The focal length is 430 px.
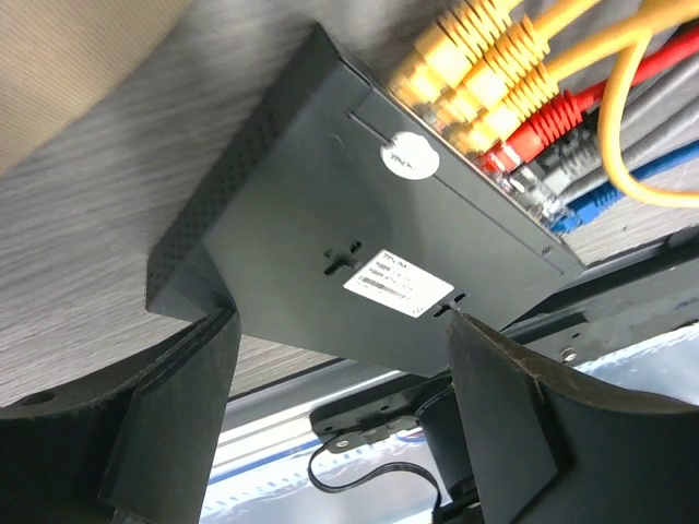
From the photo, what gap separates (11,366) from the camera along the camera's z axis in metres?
0.175

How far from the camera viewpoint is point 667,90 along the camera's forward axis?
0.462ft

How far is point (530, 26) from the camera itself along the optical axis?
111 millimetres

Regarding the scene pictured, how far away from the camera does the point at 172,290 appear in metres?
0.139

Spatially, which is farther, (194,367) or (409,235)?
(409,235)

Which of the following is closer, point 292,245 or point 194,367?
point 194,367

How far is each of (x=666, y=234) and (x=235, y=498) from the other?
0.366m

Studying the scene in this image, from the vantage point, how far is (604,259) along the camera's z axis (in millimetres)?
261

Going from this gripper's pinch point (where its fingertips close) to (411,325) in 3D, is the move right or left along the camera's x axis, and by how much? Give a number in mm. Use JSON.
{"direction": "right", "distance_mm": 31}

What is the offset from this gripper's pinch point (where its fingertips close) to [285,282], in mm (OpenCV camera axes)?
(-19, -12, 1)

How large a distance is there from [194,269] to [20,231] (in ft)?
0.183

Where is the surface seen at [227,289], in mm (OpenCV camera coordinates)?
(-42, 9, 145)

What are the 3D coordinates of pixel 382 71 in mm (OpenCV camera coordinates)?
(10, -58, 128)

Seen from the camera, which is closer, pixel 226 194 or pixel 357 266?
pixel 226 194

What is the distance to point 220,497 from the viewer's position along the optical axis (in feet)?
1.112

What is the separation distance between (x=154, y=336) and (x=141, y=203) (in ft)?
0.242

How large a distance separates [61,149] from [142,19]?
1.78 inches

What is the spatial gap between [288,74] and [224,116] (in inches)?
0.92

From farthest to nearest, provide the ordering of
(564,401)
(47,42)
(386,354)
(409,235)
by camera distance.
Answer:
(386,354) > (409,235) > (47,42) > (564,401)

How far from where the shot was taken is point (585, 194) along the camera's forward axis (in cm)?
17.8

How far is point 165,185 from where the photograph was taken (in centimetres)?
13.5

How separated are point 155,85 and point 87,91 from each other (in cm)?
1.6

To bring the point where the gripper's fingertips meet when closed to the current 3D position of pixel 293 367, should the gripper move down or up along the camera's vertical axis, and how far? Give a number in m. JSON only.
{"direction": "down", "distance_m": 0.039}

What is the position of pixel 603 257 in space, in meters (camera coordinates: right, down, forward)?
(0.145, -0.004, 0.244)

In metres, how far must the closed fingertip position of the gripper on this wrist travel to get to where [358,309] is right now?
0.026

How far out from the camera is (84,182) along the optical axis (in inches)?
5.01

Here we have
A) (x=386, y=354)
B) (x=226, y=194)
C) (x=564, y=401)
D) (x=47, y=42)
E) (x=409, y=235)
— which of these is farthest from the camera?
(x=386, y=354)
